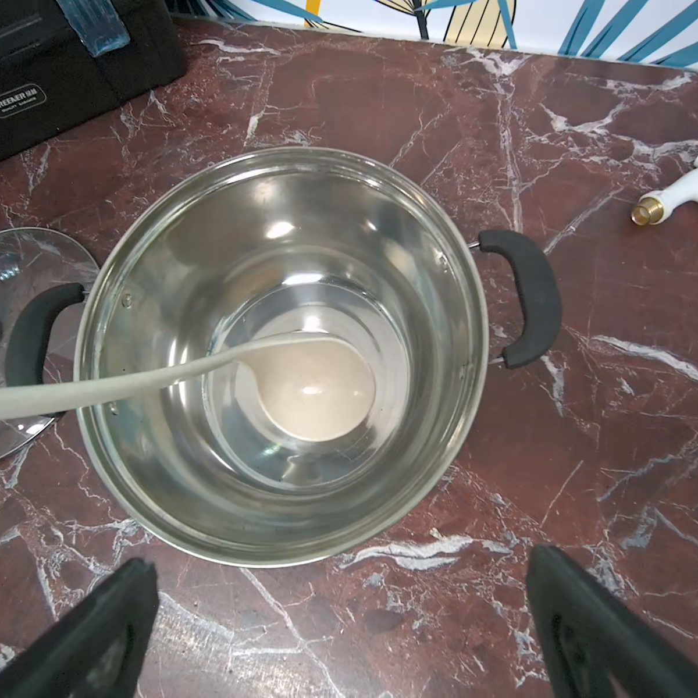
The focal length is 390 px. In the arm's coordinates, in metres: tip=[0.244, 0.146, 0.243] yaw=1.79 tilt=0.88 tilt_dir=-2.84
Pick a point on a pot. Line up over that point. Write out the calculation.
Pot: pixel (296, 238)
Where the gripper would land: (360, 547)
Gap right in the image ≈ -0.055 m
Gap up in the image ≈ 0.219 m
Image right, in the arm's axes = (cos(yaw), sin(yaw)) = (cos(1.79), sin(1.79)) = (-0.217, 0.976)
Image up, in the arm's axes = (-sin(yaw), cos(yaw)) = (-0.976, -0.217)
Move = gap right × image right + gap up × image up = -0.055 × (-0.217, 0.976) + 0.219 × (-0.976, -0.217) = (-0.202, -0.101) m
Target = tip + move = (0.244, 0.146) + (-0.202, -0.101) = (0.042, 0.045) m
Distance to move = √((-0.202)² + (-0.101)²) = 0.226 m
Lined up to begin with (within 0.02 m)? 0.226 ≥ 0.02, so no
